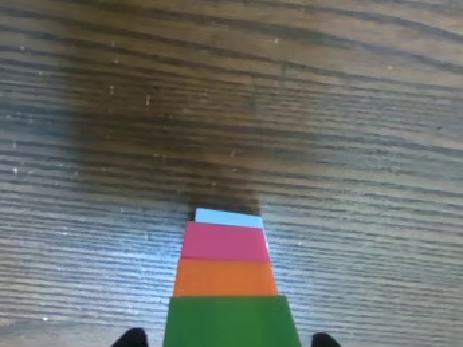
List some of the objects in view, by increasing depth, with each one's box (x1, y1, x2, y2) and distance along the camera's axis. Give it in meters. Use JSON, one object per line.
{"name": "orange block", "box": [174, 259, 278, 296], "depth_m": 0.114}
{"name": "pink block", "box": [181, 222, 271, 263], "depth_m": 0.138}
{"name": "light blue block", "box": [195, 208, 263, 229], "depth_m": 0.167}

